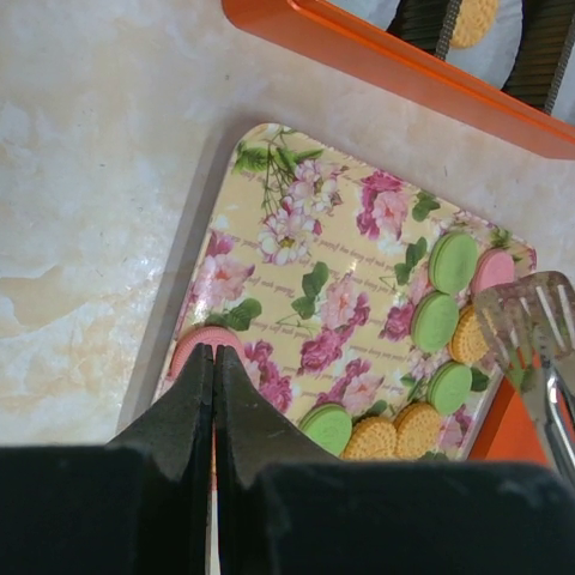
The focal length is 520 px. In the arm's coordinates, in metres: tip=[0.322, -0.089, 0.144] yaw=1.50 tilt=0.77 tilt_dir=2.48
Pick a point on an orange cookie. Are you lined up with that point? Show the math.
Orange cookie: pixel (373, 436)
Going straight down, the gripper lands at: (92, 269)
Error right in the image ≈ 0.196 m
Error up in the image ≈ -0.142 m
Image right, in the arm's axes = (cos(yaw), sin(yaw)) = (cos(1.50), sin(1.50)) = (0.071, 0.997)
Image up, in the arm's axes = (-sin(yaw), cos(yaw)) = (-0.997, 0.071)
Move = error right · image right + error up · image up = 0.196 · (0.071, 0.997) + (-0.142) · (-0.997, 0.071) = (0.155, 0.185) m
Target = tip + move = (0.322, -0.089) + (0.155, 0.185) = (0.477, 0.096) m
Length of the move = √(0.155² + 0.185²) = 0.241 m
Lined up (within 0.02 m)? 0.241 ≥ 0.02, so no
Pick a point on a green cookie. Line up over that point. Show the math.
Green cookie: pixel (436, 316)
Going straight down, the gripper lands at: (92, 269)
Error right in the image ≈ 0.248 m
Error up in the image ≈ -0.059 m
Image right, in the arm's axes = (cos(yaw), sin(yaw)) = (cos(1.50), sin(1.50)) = (0.071, 0.997)
Image up, in the arm's axes = (-sin(yaw), cos(yaw)) = (-0.997, 0.071)
Move = error right · image right + error up · image up = 0.248 · (0.071, 0.997) + (-0.059) · (-0.997, 0.071) = (0.076, 0.243) m
Target = tip + move = (0.322, -0.089) + (0.076, 0.243) = (0.398, 0.154) m
Length of the move = √(0.076² + 0.243²) = 0.255 m
Lined up before the move (within 0.02 m)? 0.255 ≥ 0.02, so no
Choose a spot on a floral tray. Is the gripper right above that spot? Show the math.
Floral tray: pixel (309, 280)
Going straight down, the gripper lands at: (92, 269)
Error right in the image ≈ 0.133 m
Error up in the image ≈ -0.020 m
Image right, in the arm's axes = (cos(yaw), sin(yaw)) = (cos(1.50), sin(1.50)) = (0.071, 0.997)
Image up, in the arm's axes = (-sin(yaw), cos(yaw)) = (-0.997, 0.071)
Move = error right · image right + error up · image up = 0.133 · (0.071, 0.997) + (-0.020) · (-0.997, 0.071) = (0.029, 0.131) m
Target = tip + move = (0.322, -0.089) + (0.029, 0.131) = (0.351, 0.042) m
Length of the move = √(0.029² + 0.131²) = 0.134 m
Lined up (within 0.02 m)? 0.134 ≥ 0.02, so no
